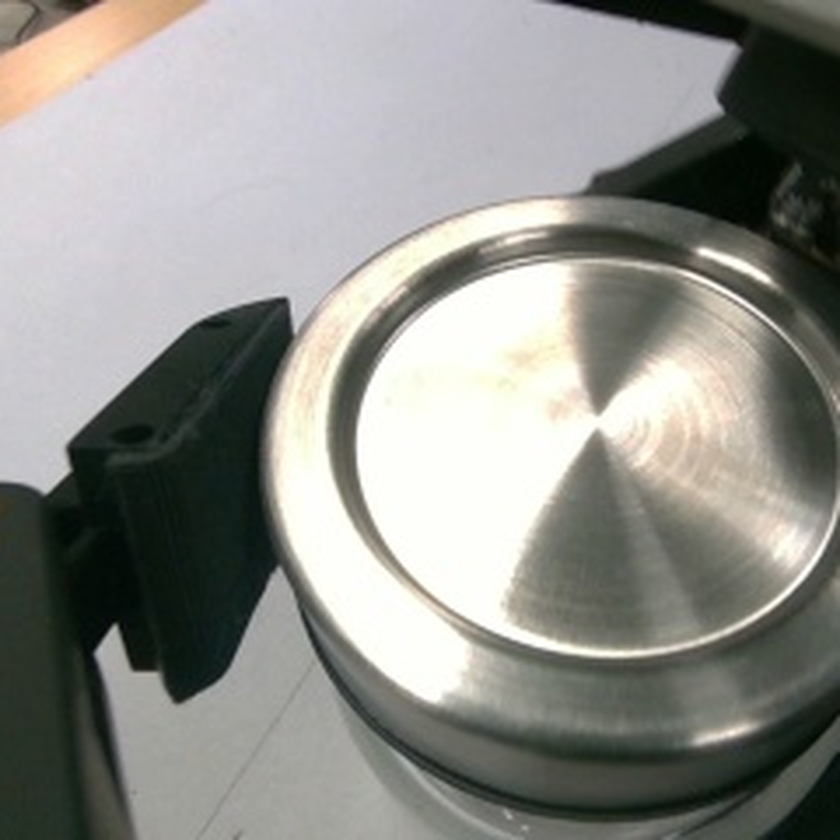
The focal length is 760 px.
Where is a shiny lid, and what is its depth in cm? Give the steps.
Location: (603, 491)
Endpoints: (489, 212), (726, 788)
Apparent size = sqrt((726 - 489)**2 + (788 - 212)**2) = 623 px
Real size ~ 7.3 cm
Distance = focal length * real size / apparent size = 760 * 7.3 / 623 = 8.9 cm
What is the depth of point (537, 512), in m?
0.08
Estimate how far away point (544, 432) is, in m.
0.09
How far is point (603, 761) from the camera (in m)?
0.07
